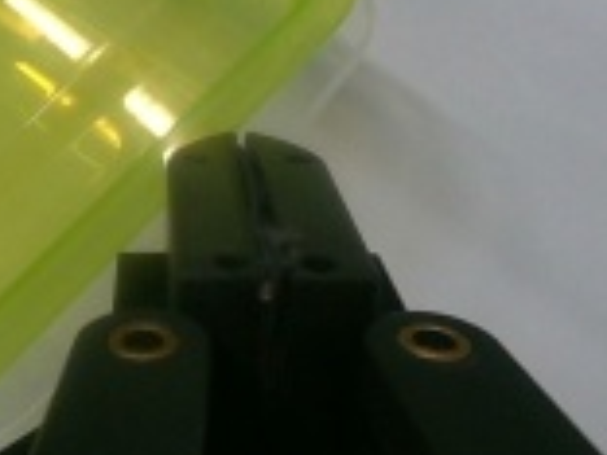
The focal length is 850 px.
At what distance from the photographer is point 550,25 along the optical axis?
0.631 feet

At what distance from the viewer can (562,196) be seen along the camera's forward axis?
0.171m

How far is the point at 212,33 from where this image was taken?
18.1 centimetres

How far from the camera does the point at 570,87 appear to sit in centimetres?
18.4

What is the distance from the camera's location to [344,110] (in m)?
0.176

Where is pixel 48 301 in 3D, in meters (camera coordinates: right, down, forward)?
(-0.040, 0.012, 0.129)

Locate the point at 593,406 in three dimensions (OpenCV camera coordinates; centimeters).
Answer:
(4.6, 2.9, 15.2)

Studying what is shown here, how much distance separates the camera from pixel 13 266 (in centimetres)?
15.3

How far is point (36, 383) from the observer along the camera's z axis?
0.137 m

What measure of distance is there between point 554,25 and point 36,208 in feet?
0.385

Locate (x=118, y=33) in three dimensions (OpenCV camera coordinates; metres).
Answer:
(-0.041, -0.043, 0.180)

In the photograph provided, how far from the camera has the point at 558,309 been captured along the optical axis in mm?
160

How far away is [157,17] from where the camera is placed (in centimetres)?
18.2

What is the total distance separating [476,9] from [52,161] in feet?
0.323

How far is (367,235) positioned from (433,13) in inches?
2.30
